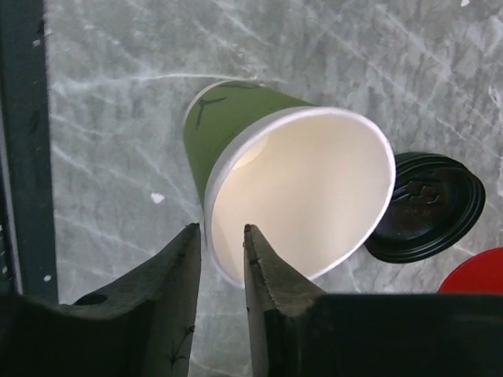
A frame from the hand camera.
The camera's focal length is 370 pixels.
Is the red cup to the gripper's left or to its right? Right
Does the TCP fall short of the red cup after 4.4 in along its heading? True or false? False
What's the distance to the black lid from the camera position? About 11.0 in
Work out how far left or right the black lid is from the claw. Right 6.3 in
